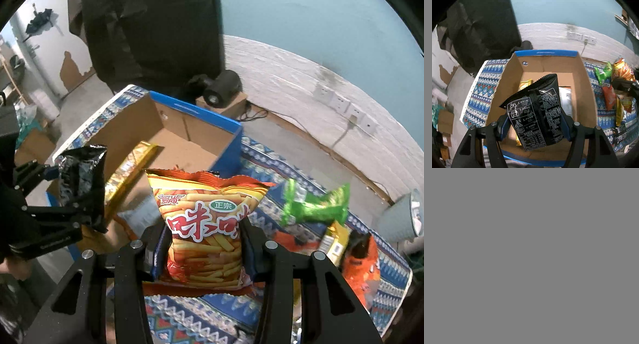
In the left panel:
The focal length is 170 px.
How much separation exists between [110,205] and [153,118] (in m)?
0.218

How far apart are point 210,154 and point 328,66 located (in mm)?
620

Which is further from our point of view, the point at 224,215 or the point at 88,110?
the point at 88,110

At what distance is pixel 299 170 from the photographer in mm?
294

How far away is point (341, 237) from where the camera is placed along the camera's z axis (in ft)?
0.606

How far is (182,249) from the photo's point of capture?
7.6cm

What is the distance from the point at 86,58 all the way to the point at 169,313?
2676 mm

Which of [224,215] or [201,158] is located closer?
[224,215]

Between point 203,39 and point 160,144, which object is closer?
point 160,144

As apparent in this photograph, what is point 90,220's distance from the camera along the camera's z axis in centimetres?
15.5

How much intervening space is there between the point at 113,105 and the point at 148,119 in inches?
9.44

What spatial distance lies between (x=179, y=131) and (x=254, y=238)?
1.063ft

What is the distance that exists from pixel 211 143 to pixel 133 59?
1.492 feet

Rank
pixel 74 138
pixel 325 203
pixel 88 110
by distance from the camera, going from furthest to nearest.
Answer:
pixel 88 110 → pixel 74 138 → pixel 325 203

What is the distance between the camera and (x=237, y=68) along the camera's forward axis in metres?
0.778

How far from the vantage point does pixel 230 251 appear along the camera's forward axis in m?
0.081

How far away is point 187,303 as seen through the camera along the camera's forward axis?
0.203m

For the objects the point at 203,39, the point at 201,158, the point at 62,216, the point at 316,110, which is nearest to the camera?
the point at 62,216

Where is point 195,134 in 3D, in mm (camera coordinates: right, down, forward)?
(-33, -76, 336)

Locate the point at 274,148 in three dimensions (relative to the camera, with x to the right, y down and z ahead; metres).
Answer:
(0.317, -0.119, 0.799)

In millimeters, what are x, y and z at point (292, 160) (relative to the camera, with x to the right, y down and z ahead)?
(392, -53, 759)

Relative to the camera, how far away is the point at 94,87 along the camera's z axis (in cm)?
141.6

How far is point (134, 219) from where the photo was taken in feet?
0.736
